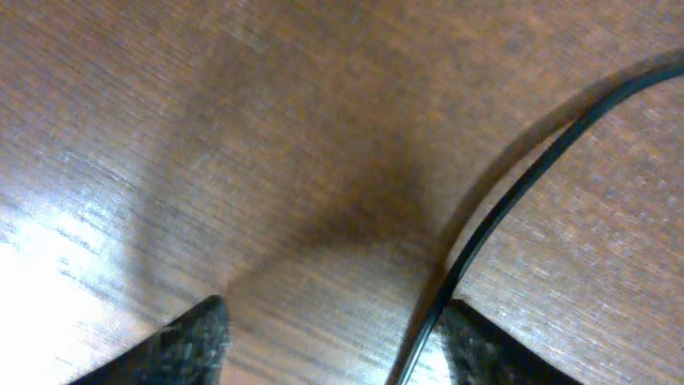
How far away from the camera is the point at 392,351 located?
101 millimetres

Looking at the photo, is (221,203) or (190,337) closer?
(190,337)

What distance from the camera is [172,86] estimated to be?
8.8 centimetres

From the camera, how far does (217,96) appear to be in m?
0.09

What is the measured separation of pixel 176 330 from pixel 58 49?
0.251 ft

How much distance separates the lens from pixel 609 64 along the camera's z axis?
0.09 metres

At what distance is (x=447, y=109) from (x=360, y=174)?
0.03 metres

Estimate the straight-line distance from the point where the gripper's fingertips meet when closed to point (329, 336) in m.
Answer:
0.01

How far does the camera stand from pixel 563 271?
96mm

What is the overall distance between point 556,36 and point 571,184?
0.04 metres

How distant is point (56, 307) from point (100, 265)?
0.064ft

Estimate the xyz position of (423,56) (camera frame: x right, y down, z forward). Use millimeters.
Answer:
(20, -34, 86)

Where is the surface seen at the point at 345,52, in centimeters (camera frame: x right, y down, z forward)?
(0.1, -3.5, 8.6)

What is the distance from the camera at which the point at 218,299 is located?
91 mm

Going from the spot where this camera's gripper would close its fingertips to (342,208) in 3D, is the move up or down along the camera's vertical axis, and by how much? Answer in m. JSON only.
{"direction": "up", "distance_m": 0.030}

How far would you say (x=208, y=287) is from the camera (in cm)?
9.8

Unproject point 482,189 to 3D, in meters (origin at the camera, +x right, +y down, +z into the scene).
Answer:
(0.037, -0.001, 0.092)

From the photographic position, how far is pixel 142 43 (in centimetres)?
8.6

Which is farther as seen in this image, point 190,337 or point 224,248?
point 224,248

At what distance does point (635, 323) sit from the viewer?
0.10 m

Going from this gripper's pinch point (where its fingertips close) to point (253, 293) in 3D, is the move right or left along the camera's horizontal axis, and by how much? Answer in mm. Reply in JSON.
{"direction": "left", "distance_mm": 24}

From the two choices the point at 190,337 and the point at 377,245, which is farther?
the point at 377,245

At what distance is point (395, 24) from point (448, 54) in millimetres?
15

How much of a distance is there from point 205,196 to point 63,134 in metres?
0.04

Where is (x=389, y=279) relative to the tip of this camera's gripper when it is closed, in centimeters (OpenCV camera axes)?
(1.4, -1.0, 0.2)
